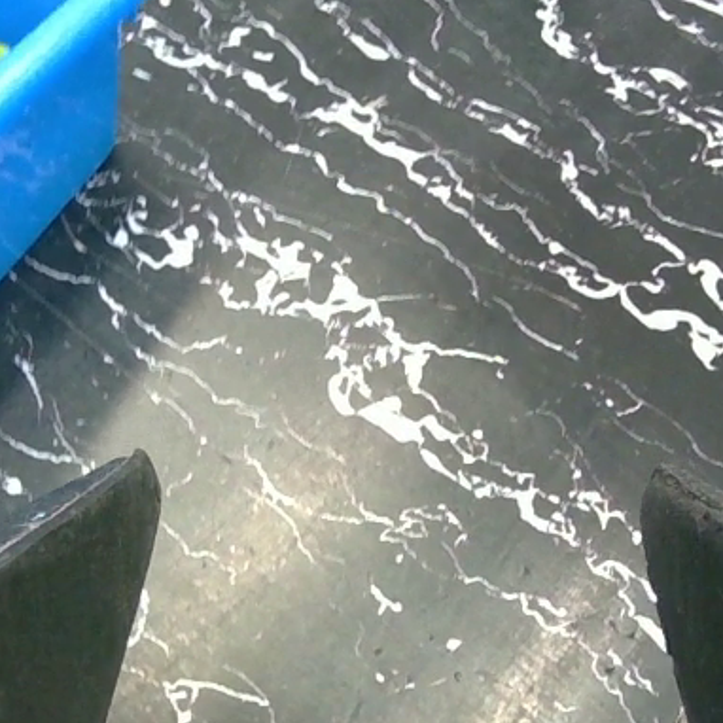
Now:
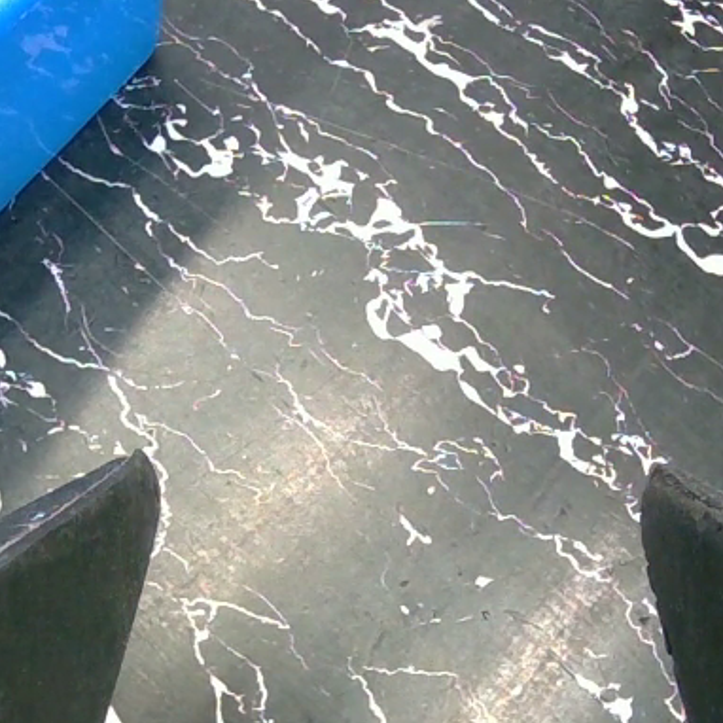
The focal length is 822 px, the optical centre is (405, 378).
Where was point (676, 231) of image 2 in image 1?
[620, 291]
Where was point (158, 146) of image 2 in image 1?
[120, 241]
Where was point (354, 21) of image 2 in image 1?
[303, 107]
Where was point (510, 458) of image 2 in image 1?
[473, 522]
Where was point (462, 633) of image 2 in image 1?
[436, 696]
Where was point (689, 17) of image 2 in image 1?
[622, 84]
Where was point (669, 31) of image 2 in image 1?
[602, 98]
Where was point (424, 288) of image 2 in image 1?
[383, 362]
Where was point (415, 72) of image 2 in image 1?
[364, 154]
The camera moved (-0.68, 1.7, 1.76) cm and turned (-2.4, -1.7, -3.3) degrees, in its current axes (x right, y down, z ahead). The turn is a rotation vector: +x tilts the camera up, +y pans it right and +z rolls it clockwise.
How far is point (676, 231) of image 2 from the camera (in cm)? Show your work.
Same point in image 1: (620, 291)
Lens distortion: small
Without the rotation = (620, 291) rotated by (2.4, 1.7, 3.3) degrees = (653, 269)
Shift in y = 269 - 231 = 38 px
Pixels from centre = 269 - 378 = -109 px
Depth = (focal length * move down - pixels from centre * move ahead) / shift = (822 * 1.7 - (-109) * 1.76) / 38 = (1397.4 - (-191.84)) / 38 = 1589.24 / 38 = 41.8 cm
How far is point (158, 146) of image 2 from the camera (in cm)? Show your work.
Same point in image 1: (120, 241)
Lens distortion: small
Without the rotation = (120, 241) rotated by (2.4, 1.7, 3.3) degrees = (154, 191)
Shift in y = 191 - 146 = 45 px
Pixels from centre = 191 - 378 = -187 px
Depth = (focal length * move down - pixels from centre * move ahead) / shift = (822 * 1.7 - (-187) * 1.76) / 45 = (1397.4 - (-329.12)) / 45 = 1726.52 / 45 = 38.4 cm
